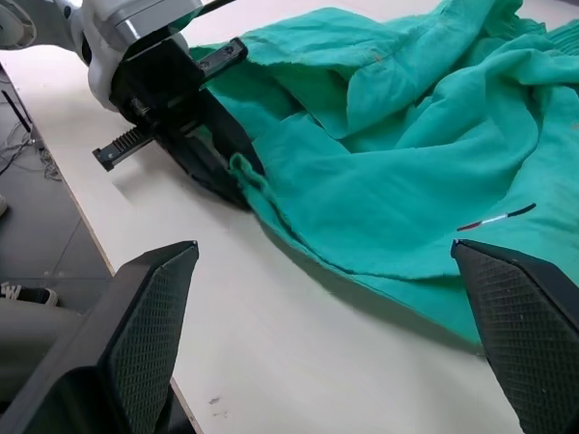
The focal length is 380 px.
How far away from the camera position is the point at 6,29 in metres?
0.258

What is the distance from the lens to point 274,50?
0.272 meters

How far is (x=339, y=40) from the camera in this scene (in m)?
0.275

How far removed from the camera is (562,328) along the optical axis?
6.4 cm

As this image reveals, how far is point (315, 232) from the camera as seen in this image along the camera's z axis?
20.7 centimetres

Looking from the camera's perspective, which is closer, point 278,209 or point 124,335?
point 124,335

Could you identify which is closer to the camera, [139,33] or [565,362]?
[565,362]

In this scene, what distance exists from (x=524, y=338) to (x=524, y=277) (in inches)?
0.46

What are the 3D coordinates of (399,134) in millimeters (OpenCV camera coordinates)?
(76, -57, 262)

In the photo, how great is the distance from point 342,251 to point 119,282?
0.461 ft

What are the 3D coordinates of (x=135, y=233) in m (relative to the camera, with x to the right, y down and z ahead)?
(-0.086, 0.010, 0.211)

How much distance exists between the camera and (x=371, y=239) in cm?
20.4

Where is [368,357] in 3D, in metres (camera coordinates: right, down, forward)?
(0.034, 0.060, 0.163)

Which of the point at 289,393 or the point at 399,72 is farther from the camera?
the point at 399,72

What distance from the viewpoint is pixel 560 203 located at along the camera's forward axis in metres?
0.195

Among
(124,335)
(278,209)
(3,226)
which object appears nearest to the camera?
(124,335)

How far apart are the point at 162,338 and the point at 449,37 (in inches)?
12.57

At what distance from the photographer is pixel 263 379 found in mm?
157

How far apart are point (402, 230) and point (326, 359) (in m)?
0.083

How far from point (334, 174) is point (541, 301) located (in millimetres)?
158

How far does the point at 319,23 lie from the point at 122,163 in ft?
0.600

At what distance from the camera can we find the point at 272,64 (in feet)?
0.857

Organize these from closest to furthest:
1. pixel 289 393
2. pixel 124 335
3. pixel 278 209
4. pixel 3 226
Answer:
pixel 124 335
pixel 289 393
pixel 278 209
pixel 3 226
